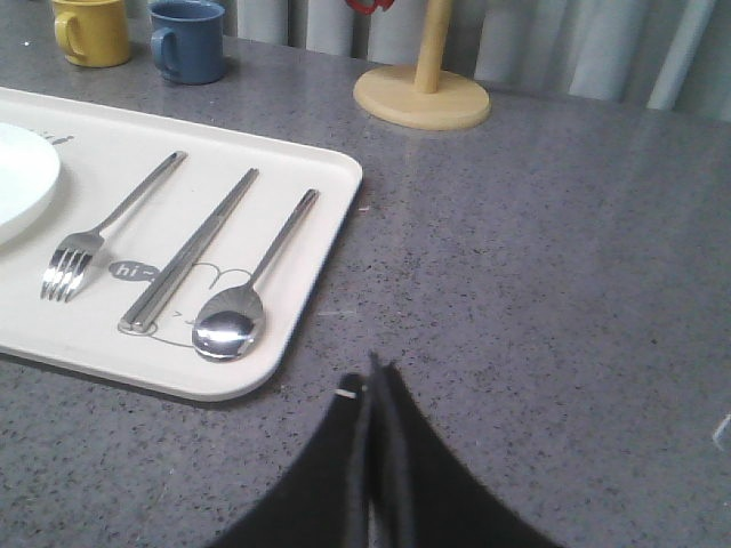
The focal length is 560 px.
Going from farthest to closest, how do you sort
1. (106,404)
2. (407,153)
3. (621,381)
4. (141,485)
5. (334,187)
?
(407,153) > (334,187) > (621,381) > (106,404) > (141,485)

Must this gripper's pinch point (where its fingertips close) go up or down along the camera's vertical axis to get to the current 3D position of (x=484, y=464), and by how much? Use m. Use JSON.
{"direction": "down", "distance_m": 0.066}

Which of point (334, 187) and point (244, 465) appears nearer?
point (244, 465)

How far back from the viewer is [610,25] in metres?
0.618

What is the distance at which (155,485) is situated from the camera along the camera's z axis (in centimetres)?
24.9

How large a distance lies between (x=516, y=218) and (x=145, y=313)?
28.2 cm

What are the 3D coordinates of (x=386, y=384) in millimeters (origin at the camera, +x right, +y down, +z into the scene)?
(5, 23, 106)

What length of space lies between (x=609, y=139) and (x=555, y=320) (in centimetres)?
30.7

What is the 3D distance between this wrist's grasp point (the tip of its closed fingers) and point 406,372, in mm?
198

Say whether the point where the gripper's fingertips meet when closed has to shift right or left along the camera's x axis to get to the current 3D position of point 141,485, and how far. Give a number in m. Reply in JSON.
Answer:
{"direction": "left", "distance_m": 0.100}

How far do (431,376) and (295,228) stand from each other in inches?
6.10

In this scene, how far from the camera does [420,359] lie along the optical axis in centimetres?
32.0

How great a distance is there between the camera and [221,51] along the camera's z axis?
1.968 ft

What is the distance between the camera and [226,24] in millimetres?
743

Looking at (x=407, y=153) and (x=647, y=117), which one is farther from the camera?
(x=647, y=117)

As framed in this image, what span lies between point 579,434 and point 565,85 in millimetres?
503

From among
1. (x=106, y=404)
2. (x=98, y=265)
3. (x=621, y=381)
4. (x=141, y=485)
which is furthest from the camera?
(x=98, y=265)

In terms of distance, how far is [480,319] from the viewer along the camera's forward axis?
13.80 inches

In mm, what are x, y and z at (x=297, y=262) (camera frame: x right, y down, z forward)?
(-43, 1, 377)

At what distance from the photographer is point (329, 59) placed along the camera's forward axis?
68.9 cm

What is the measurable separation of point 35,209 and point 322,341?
8.28 inches

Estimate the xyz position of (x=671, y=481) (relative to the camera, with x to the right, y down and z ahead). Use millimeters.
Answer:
(149, 106, 273)

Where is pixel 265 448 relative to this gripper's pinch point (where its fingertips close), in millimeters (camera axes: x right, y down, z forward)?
(-49, 57, 151)

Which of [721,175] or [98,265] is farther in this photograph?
[721,175]

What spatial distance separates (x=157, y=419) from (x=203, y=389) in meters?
0.027

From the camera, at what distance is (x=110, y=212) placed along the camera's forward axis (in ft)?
1.312

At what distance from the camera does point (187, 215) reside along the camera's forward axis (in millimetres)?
406
